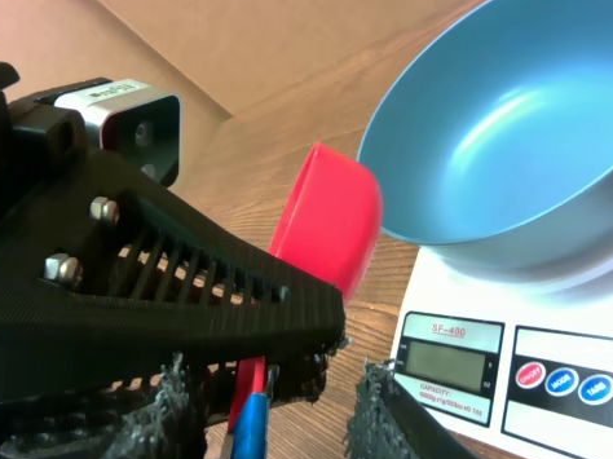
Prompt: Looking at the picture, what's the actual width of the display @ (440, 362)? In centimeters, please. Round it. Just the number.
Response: 2

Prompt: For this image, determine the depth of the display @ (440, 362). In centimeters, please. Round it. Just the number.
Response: 25

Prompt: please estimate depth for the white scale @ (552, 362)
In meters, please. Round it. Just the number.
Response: 0.20

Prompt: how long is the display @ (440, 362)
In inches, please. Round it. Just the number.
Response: 2

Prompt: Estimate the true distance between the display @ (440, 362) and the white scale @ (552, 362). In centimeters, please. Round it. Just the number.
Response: 6

